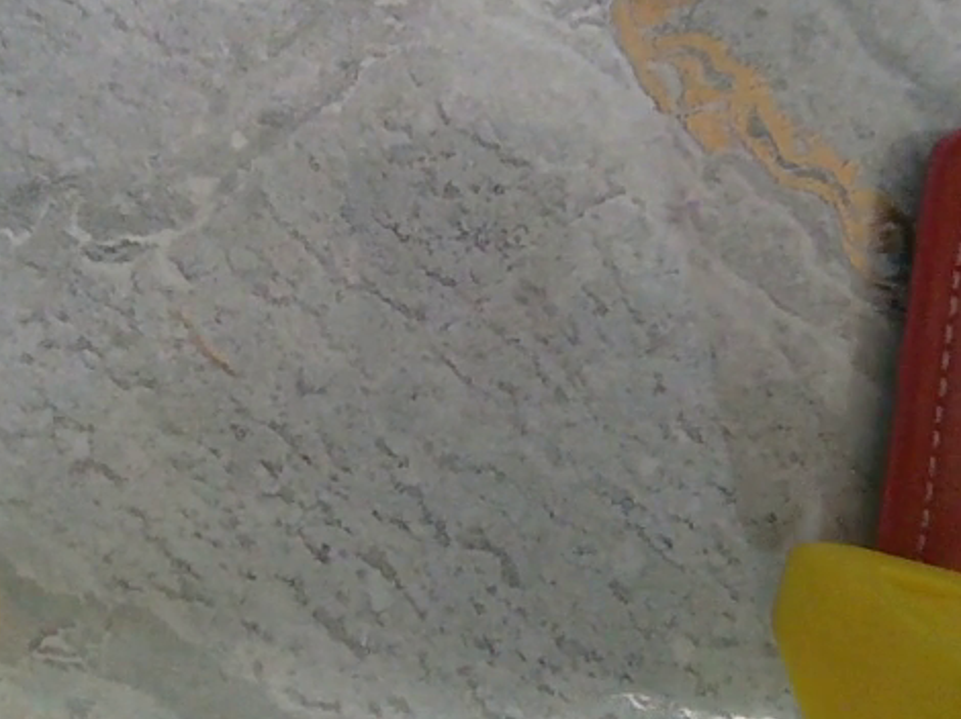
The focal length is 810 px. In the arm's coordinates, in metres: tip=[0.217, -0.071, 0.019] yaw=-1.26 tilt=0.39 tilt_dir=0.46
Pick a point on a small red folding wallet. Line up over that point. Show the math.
Small red folding wallet: pixel (947, 495)
Spot straight below the gripper: (385, 561)
Error right in the image ~ 0.064 m
Error up in the image ~ 0.011 m
Image right, in the arm's axes = (cos(yaw), sin(yaw)) = (cos(-1.26), sin(-1.26)) = (0.306, -0.952)
Image up, in the arm's axes = (-sin(yaw), cos(yaw)) = (0.952, 0.306)
Move = error right * image right + error up * image up = 0.064 * (0.306, -0.952) + 0.011 * (0.952, 0.306) = (0.030, -0.058) m
Target = tip + move = (0.217, -0.071) + (0.030, -0.058) = (0.247, -0.129) m
Length of the move = sqrt(0.030**2 + (-0.058)**2) = 0.065 m
Lined up already (within 0.02 m)? 0.065 >= 0.02, so no
